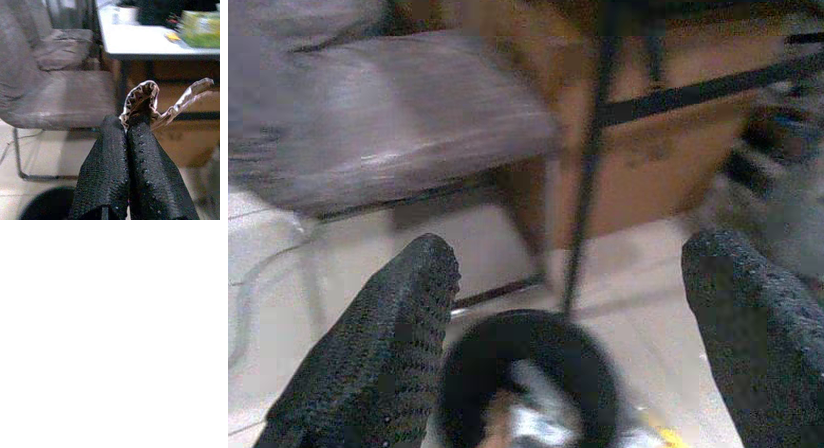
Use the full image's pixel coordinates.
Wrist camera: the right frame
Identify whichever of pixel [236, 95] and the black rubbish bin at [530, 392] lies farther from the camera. The black rubbish bin at [530, 392]
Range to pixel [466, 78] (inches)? 30.1 inches
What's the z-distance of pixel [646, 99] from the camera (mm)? 577 millimeters
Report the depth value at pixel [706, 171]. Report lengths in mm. 1036 millimeters
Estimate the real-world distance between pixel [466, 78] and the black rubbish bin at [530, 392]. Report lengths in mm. 549 millimeters
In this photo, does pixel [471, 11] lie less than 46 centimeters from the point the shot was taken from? No
